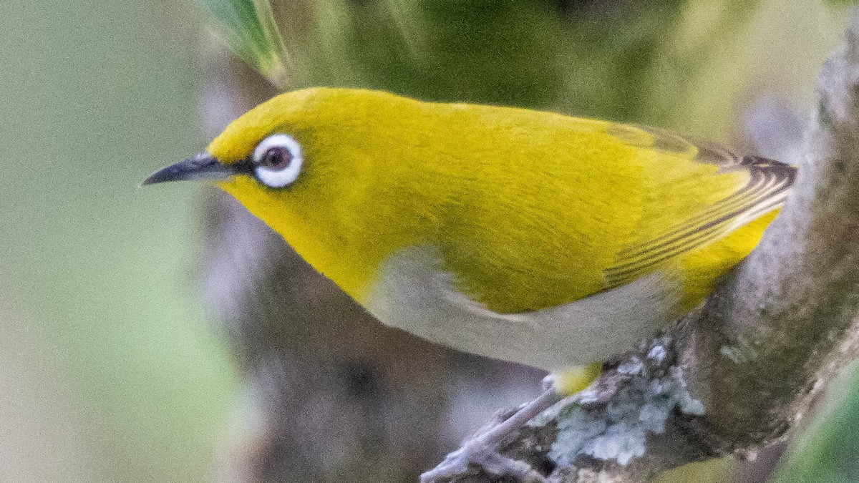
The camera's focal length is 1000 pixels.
<question>How far is the yellow bird located at (494, 222) away from point (74, 225)?
A: 5.9 cm B: 8.5 cm</question>
<answer>A</answer>
<question>What is the depth value of point (74, 225)?
A: 29.4 cm B: 3.2 cm C: 14.0 cm D: 6.6 cm</question>
<answer>C</answer>
<question>What distance is the yellow bird located at (494, 222) from the camera at?
A: 7.3 cm B: 13.3 cm C: 4.0 cm D: 2.2 cm</question>
<answer>B</answer>
